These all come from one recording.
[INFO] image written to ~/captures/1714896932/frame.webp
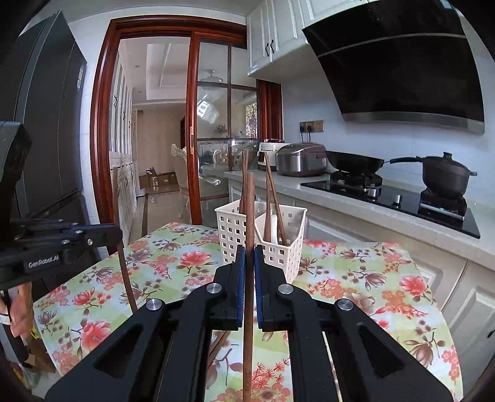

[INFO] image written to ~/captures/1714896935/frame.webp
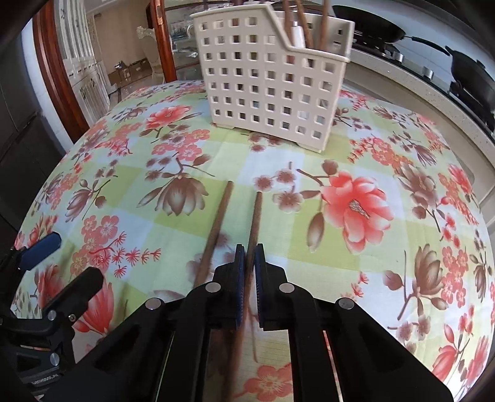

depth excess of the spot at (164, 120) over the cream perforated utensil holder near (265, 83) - 0.10 metres.
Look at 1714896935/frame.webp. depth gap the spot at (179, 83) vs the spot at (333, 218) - 0.23 metres.
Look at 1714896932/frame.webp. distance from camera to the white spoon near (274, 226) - 0.36 metres.
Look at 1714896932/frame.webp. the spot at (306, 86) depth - 1.31 metres.
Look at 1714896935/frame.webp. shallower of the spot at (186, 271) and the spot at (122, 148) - The spot at (186, 271).
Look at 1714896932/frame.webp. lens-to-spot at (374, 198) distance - 0.59 metres.
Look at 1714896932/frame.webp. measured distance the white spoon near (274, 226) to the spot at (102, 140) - 1.42 metres.
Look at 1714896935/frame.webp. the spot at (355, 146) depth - 0.20 metres.
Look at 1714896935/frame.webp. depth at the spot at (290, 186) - 0.17 metres.
